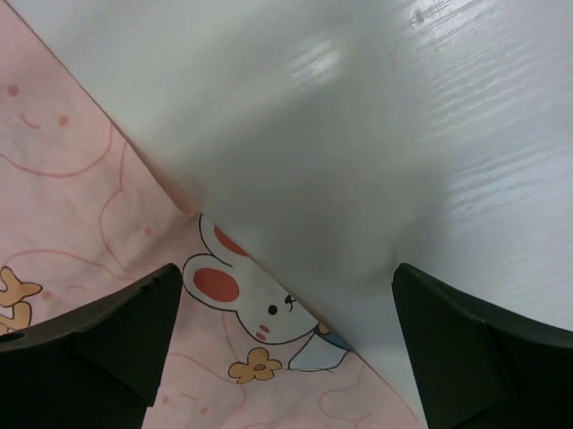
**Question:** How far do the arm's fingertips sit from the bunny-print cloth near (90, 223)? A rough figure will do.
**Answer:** 4 inches

